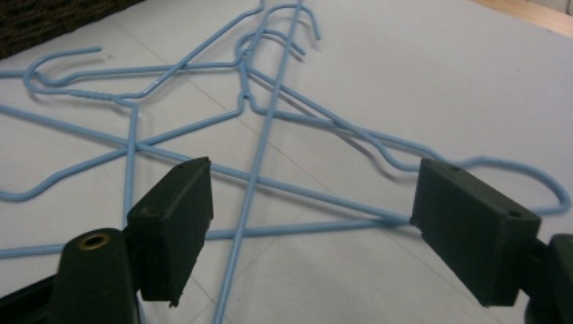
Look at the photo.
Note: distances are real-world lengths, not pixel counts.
- dist point <164, 118> to point <97, 201>: 3 in
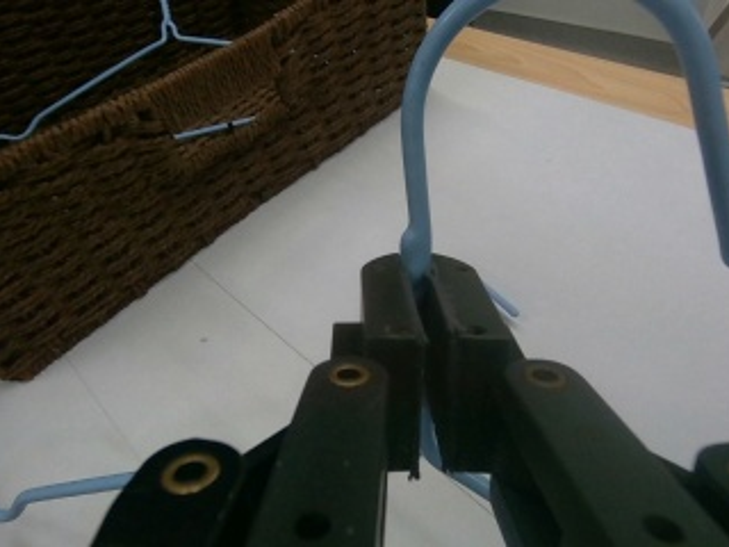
- dist point <504, 28> to point <659, 44>: 21 in
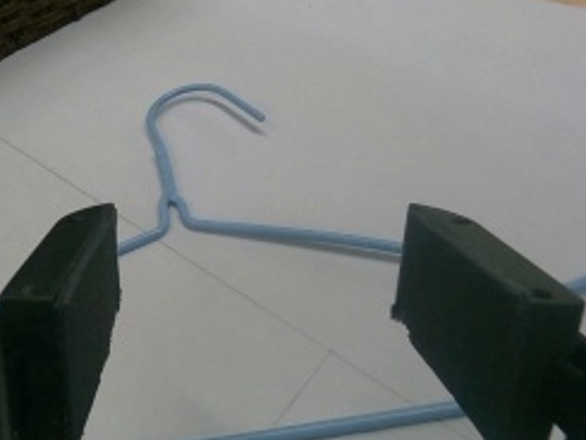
- dist point <477, 209> to point <371, 374>: 4 in
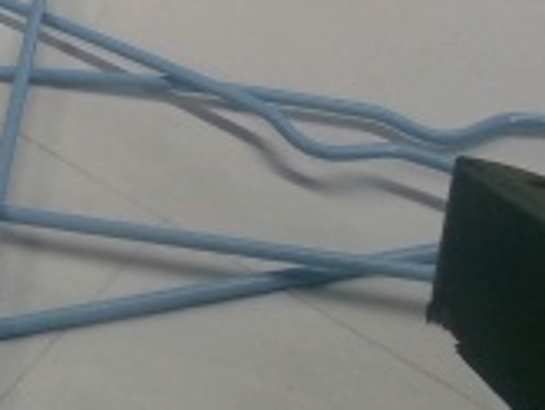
- dist point <282, 209> to point <80, 381>: 3 in
